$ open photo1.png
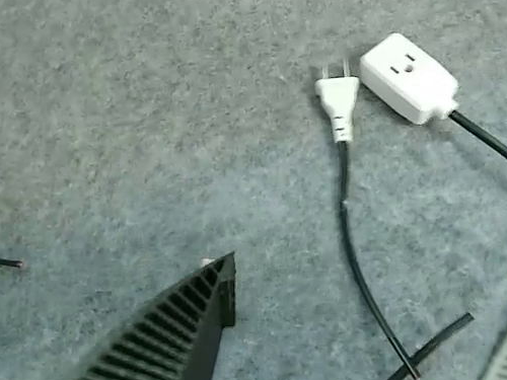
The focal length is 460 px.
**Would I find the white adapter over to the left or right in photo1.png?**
Right

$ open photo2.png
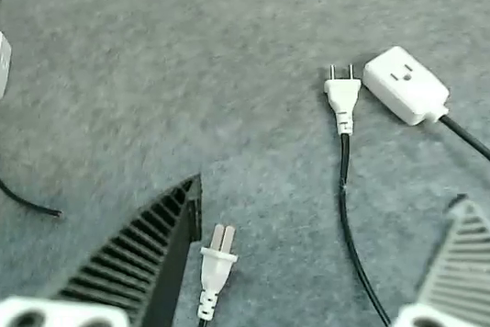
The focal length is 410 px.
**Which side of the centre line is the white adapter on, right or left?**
Right

